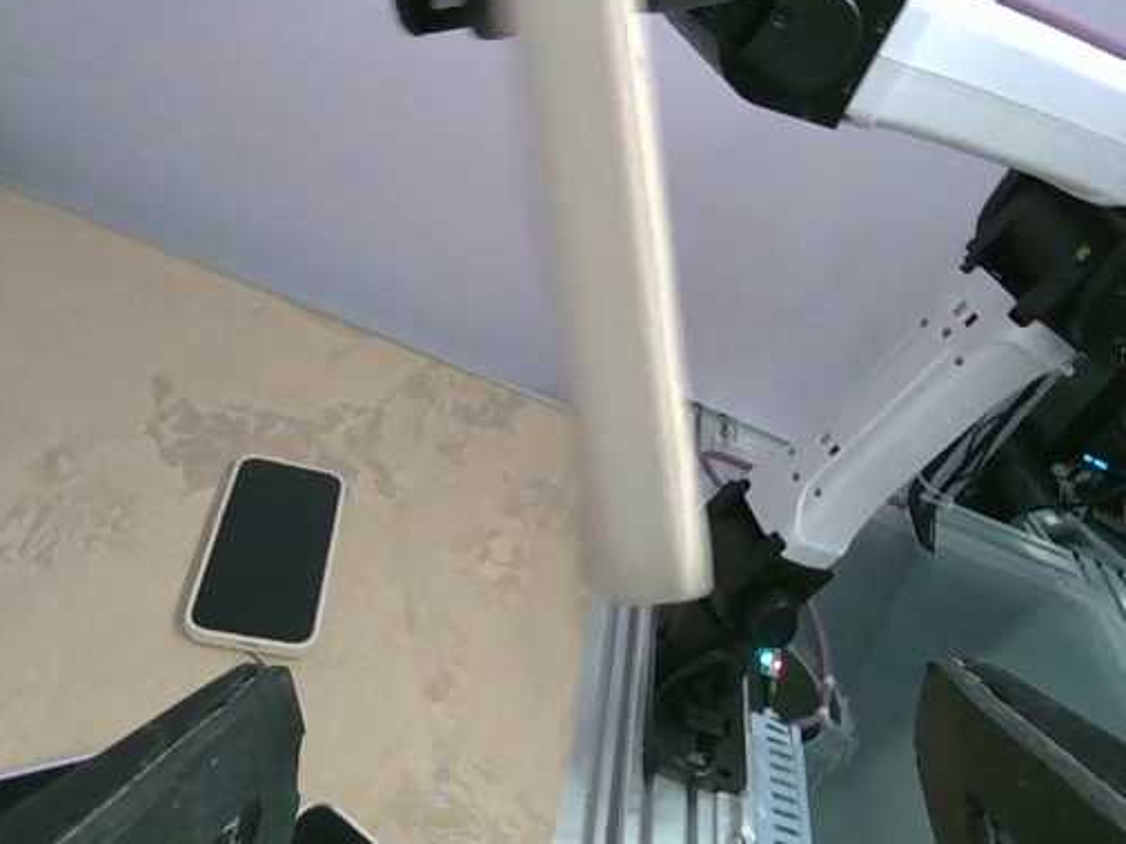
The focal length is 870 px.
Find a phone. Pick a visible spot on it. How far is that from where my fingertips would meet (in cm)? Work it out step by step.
Where the fingertips would meet: pixel (606, 709), depth ≈ 9.5 cm
Phone: pixel (259, 597), depth ≈ 52.1 cm
Ahead = object depth − fingertip depth = 52.1 − 9.5 = 42.6 cm
Right of the fingertips ≈ -20.3 cm
Down from the fingertips ≈ 8.4 cm
Straight-line distance = √(ahead² + right² + down²) = √(42.6² + (-20.3)² + 8.4²) = 47.9 cm
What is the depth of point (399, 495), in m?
0.646
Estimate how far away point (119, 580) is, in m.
0.506
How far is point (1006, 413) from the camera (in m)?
0.805
